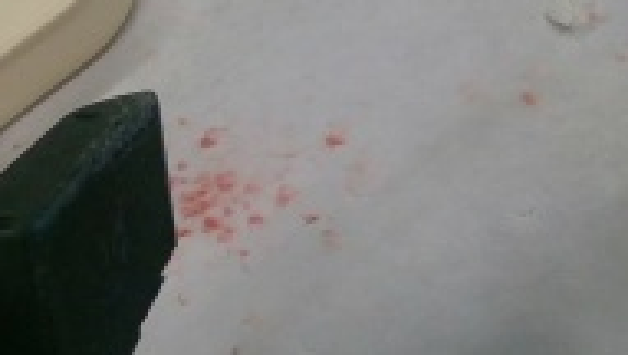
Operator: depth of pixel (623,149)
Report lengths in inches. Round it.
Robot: 6in
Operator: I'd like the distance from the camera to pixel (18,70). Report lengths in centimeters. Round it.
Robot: 19cm
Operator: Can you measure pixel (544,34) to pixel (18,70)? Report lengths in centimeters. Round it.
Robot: 13cm
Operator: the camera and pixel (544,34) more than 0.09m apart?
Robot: yes
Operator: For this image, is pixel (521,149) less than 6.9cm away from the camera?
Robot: no
